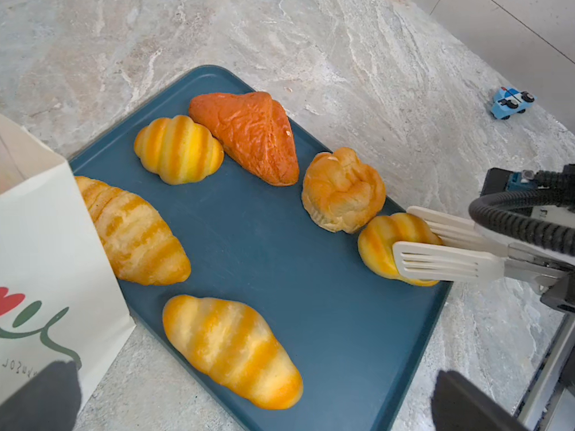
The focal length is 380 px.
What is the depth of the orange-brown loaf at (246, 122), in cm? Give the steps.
True span: about 12.5 cm
Edges: (217, 93), (298, 173)
Span in the image = sqrt((298 - 217)^2 + (173 - 93)^2) = 114 px
Distance = focal length * true span / span in the image = 380 * 12.5 / 114 = 41.7 cm
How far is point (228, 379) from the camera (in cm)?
31.3
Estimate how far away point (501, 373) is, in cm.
38.7
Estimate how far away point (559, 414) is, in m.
0.375
